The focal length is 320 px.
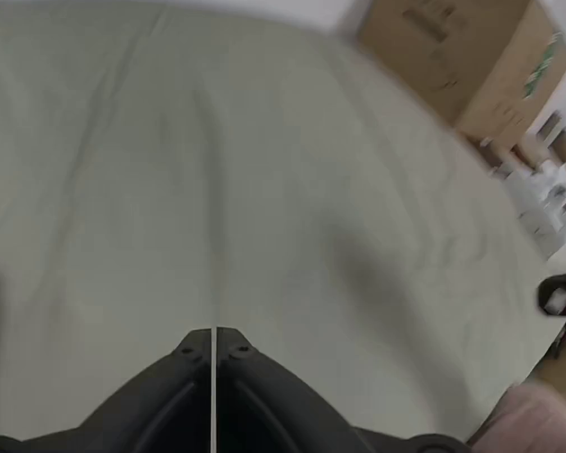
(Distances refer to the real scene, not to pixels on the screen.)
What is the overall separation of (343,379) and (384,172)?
0.384 m

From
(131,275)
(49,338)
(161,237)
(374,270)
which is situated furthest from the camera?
(374,270)

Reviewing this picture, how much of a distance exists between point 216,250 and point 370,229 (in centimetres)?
22.8

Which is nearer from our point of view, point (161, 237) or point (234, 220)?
point (161, 237)

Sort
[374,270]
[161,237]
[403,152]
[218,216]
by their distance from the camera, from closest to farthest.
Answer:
[161,237] < [218,216] < [374,270] < [403,152]

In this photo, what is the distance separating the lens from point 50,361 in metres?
0.187

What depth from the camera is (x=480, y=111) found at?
2.896 ft

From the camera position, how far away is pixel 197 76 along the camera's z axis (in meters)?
0.525

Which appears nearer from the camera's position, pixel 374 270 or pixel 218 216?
pixel 218 216

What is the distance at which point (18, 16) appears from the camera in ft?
1.565

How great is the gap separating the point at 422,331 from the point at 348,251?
0.140 m

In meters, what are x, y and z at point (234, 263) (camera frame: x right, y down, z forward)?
(-0.048, 0.038, 0.318)

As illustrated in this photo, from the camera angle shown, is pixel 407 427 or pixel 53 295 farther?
pixel 407 427

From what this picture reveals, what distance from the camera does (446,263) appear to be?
18.83 inches

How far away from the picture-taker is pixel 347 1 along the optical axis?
3.397 ft

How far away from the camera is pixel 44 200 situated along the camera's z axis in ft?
0.856

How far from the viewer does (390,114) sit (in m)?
0.785

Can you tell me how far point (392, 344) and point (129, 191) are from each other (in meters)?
0.337

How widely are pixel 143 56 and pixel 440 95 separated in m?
0.822

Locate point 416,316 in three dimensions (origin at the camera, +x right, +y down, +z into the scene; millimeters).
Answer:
(171, 113, 381)

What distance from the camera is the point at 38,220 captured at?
0.246m

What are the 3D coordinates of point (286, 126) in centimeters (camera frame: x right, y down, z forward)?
(1.0, -16.7, 52.6)

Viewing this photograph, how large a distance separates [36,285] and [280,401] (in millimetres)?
252
